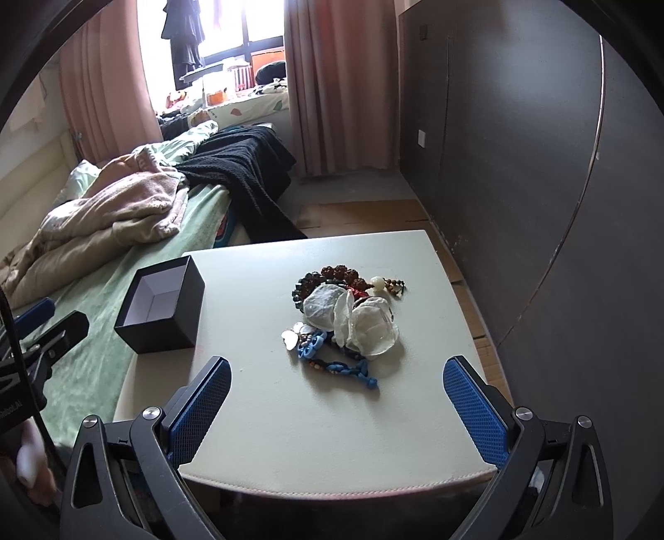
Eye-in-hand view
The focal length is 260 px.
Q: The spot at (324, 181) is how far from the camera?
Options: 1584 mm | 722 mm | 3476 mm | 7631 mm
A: 1584 mm
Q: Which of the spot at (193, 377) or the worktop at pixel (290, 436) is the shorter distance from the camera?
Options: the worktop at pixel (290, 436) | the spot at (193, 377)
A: the worktop at pixel (290, 436)
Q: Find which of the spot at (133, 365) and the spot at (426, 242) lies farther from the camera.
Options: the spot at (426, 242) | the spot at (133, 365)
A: the spot at (426, 242)
